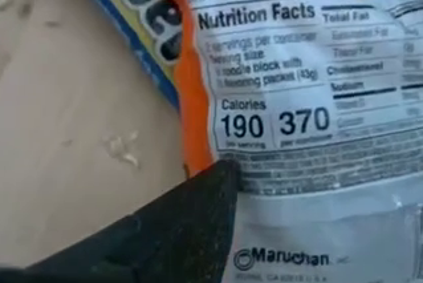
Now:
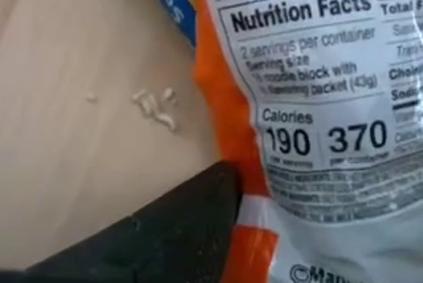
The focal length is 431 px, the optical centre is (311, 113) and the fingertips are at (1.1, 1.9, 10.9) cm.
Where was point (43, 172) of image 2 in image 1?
[22, 202]
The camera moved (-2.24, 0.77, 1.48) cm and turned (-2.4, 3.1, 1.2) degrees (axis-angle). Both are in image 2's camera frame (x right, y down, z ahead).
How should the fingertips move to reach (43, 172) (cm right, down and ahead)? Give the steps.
In image 1: (22, 202)
Lens distortion: small
Corrected for the turn = (22, 202) rotated by (2.4, -3.1, -1.2) degrees = (-9, 193)
Shift in x = -9 - 43 = -52 px
Pixels from centre = -9 - 311 = -320 px
Depth = (focal length * move right - pixels from centre * move ahead) / shift = (431 * (-2.24) - (-320) * 1.48) / (-52) = (-965.44 - (-473.6)) / (-52) = -491.84 / (-52) = 9.5 cm
Right of the camera = (x - centre x) * depth / focal length = (43 - 311) * 9.5 / 431 = -5.9 cm
Down from the camera = (y - centre y) * depth / focal length = (172 - 113) * 9.5 / 431 = 1.3 cm
Offset = (right, down, depth) - fingertips = (-5.9, 1.3, 9.5) - (1.1, 1.9, 10.9) = (-7.0, -0.6, -1.4) cm
Between the fingers? no
